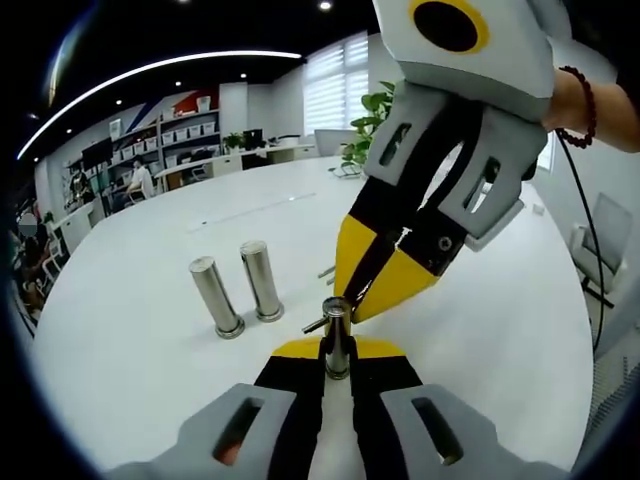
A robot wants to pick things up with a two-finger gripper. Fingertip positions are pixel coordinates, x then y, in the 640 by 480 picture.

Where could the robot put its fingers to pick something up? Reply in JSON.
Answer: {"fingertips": [[237, 280], [286, 282]]}

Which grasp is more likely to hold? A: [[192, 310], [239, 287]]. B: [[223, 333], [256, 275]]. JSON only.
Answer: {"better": "A", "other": "slips"}

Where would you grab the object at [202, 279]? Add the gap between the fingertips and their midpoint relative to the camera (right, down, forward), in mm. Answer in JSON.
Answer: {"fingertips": [[191, 308], [239, 287]], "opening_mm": 42, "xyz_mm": [-86, 40, 134]}

